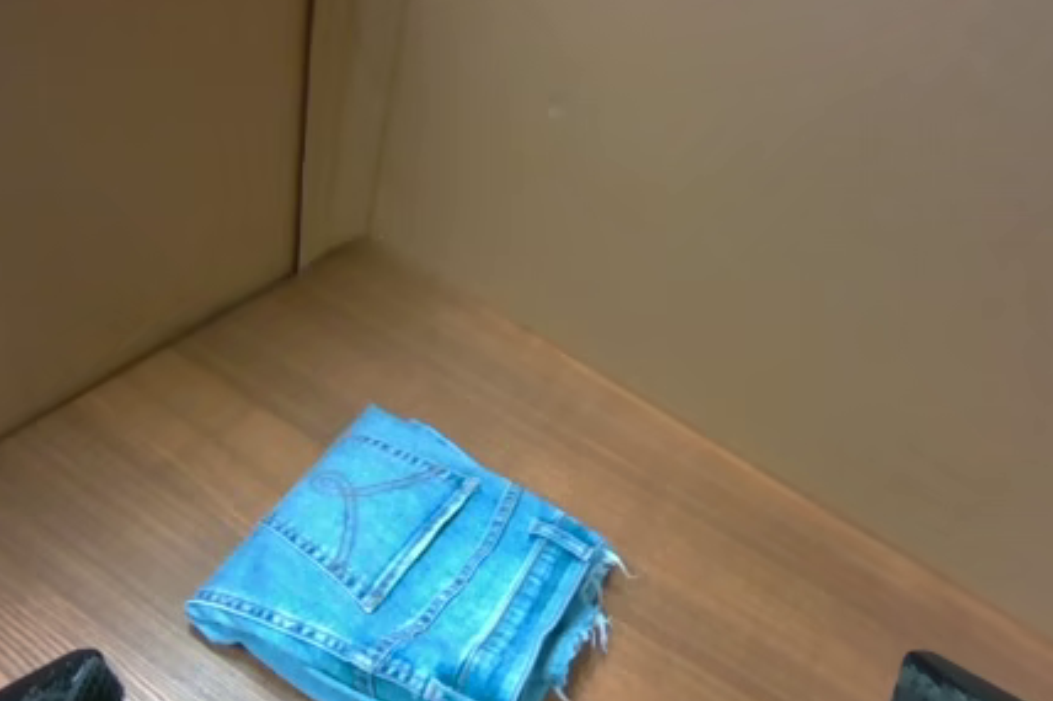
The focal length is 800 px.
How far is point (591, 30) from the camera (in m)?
0.64
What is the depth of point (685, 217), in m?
0.68
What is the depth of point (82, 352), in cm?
64.0
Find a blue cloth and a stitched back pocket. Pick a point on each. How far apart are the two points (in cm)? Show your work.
Blue cloth: at (407, 589), depth ≈ 55.1 cm
Stitched back pocket: at (375, 502), depth ≈ 59.1 cm
Gap across the image ≈ 6.2 cm
Depth gap = 59.1 − 55.1 = 4.0 cm
Distance = √(gap across the image² + depth gap²) = √(6.2² + 4.0²) = 7.4 cm
